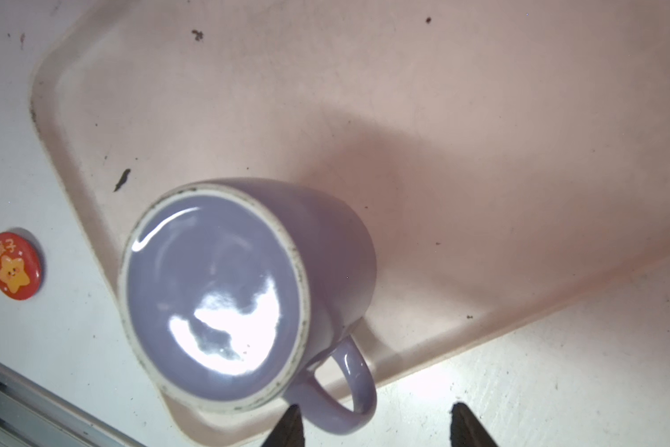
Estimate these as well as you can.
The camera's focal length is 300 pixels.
**With pixel x increasing to the right, is the image centre's x minus the beige tray at (541,133)'s x-coordinate positive or negative?
a: negative
b: positive**
a

**Which half of the picture would contain the part of the beige tray at (541,133), right or left, after a flip that keeps the left and right edges where they are?
a: right
b: left**
a

